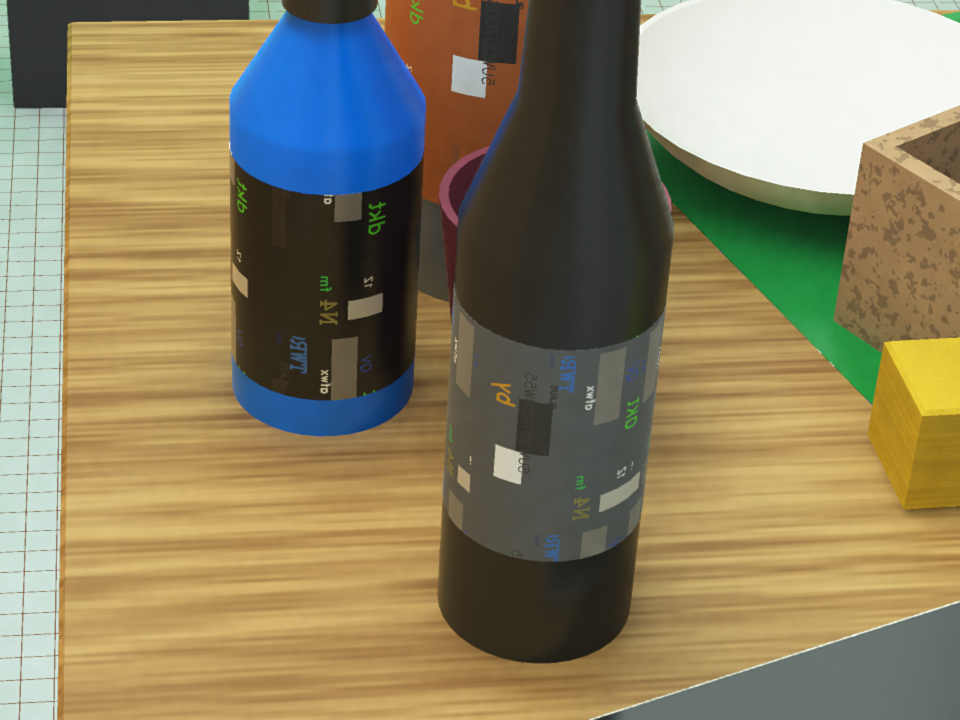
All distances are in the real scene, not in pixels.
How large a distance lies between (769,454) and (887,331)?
78 mm

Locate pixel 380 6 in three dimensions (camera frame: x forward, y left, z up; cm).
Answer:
(299.0, 12.3, 43.9)

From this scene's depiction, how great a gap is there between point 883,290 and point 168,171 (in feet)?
0.93

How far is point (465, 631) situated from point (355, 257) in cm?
12.7

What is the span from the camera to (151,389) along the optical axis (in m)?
0.82

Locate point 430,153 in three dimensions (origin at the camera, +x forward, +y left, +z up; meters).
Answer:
(0.847, 0.017, 0.073)

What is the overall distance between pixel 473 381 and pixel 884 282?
0.23 metres

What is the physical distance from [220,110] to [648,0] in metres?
2.11

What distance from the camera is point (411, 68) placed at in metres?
0.84

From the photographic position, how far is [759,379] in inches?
33.40

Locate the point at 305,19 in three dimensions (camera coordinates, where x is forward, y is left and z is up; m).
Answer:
(0.738, 0.053, 0.104)

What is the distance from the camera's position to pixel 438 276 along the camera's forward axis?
87.3 cm

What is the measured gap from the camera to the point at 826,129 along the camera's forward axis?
3.239 feet

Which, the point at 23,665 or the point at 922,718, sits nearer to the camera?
the point at 922,718

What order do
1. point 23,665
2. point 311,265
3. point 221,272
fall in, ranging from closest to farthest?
1. point 311,265
2. point 221,272
3. point 23,665

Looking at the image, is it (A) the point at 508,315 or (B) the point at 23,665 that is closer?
(A) the point at 508,315

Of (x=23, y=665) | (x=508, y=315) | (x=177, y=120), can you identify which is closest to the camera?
(x=508, y=315)

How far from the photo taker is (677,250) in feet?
3.00

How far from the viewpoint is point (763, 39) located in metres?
1.02

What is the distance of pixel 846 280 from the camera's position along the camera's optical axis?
0.87 m

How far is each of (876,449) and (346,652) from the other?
0.20 m

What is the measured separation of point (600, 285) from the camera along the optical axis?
2.117ft
